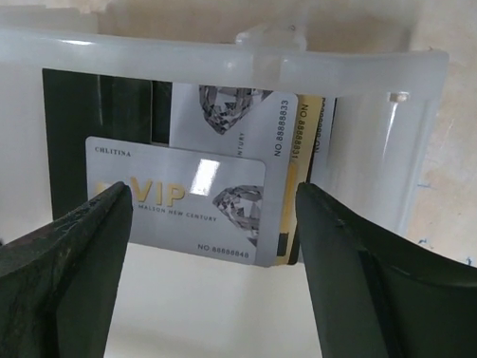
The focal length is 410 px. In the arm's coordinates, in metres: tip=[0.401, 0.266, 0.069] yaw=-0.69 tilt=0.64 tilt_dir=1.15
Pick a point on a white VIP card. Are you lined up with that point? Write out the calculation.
White VIP card: pixel (196, 189)
Spot straight below the gripper: (231, 159)
Offset right in the picture ≈ -0.016 m
Offset up in the picture ≈ -0.016 m
Picture right, in the arm's axes = (cos(yaw), sin(yaw)) = (cos(-0.69), sin(-0.69)) = (0.771, -0.637)
Picture up, in the arm's axes = (-sin(yaw), cos(yaw)) = (0.637, 0.771)
Move = offset right * picture right + offset up * picture up = -0.016 * (0.771, -0.637) + (-0.016) * (0.637, 0.771) = (-0.023, -0.002) m
New position = tip + move = (0.401, 0.266) + (-0.023, -0.002) = (0.378, 0.264) m
Length of the move = sqrt((-0.023)^2 + (-0.002)^2) = 0.023 m
Lined up (within 0.02 m)? 0.023 >= 0.02, so no
